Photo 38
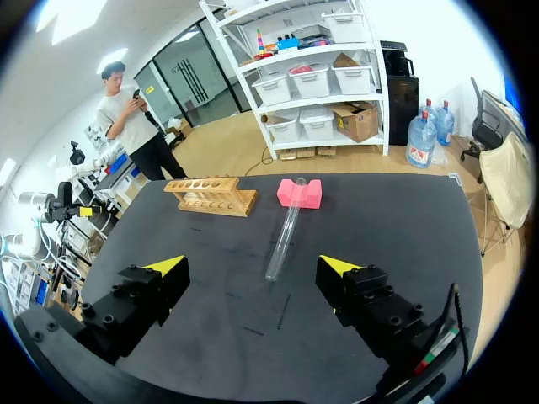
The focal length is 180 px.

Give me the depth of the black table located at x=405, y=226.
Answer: Around 0.230 metres.
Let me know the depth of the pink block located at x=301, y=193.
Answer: Around 0.340 metres.
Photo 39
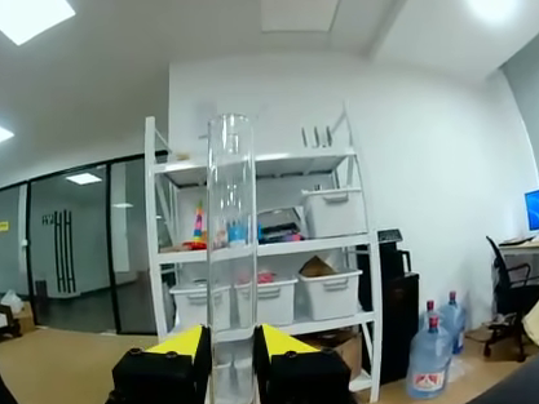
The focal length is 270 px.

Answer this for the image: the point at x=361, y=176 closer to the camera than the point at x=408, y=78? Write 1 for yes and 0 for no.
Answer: 1
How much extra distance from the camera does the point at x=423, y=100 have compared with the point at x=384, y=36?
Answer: 0.267 metres, approximately.
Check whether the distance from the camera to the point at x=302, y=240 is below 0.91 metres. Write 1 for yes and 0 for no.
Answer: 0
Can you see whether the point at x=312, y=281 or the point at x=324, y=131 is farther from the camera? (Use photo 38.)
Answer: The point at x=324, y=131 is more distant.
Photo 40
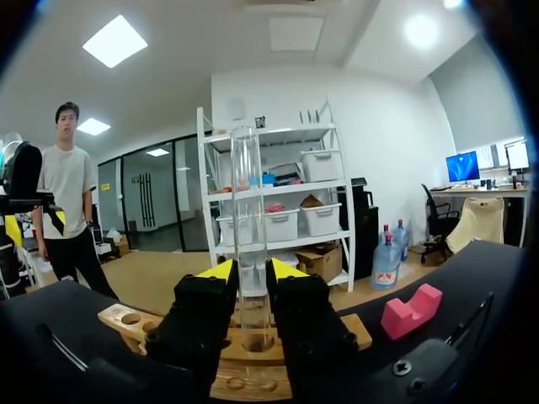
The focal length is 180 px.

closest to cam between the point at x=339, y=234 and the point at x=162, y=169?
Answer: The point at x=339, y=234 is nearer the lens.
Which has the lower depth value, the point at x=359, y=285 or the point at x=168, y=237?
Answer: The point at x=359, y=285 is nearer the lens.
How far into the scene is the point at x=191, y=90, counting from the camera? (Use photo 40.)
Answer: The point at x=191, y=90 sits about 2.188 metres away.
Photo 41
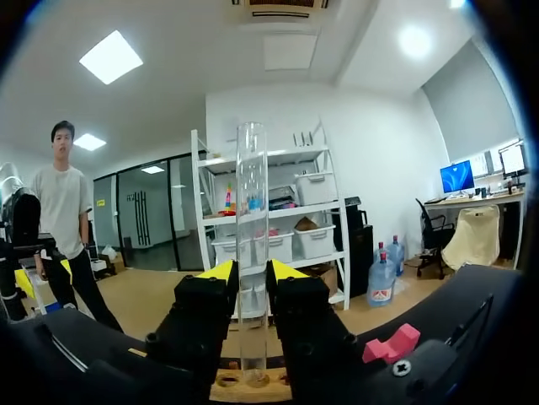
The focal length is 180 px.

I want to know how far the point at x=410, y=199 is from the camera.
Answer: 1.717 metres or so.
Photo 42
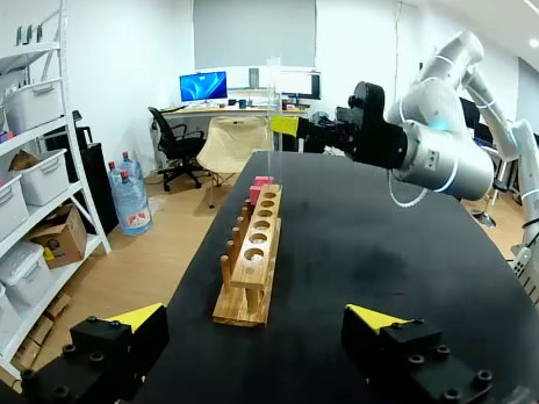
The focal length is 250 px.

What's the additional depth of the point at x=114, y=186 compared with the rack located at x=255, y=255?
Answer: I'd say 1.277 metres.
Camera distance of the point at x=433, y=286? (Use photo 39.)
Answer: I'd estimate 1.826 metres.
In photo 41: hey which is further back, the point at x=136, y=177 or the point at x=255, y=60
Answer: I'd go with the point at x=136, y=177.
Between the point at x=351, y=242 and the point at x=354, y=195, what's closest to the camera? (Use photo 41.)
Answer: I'd say the point at x=351, y=242.
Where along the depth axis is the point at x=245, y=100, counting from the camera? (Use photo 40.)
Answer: 1.811 metres from the camera.
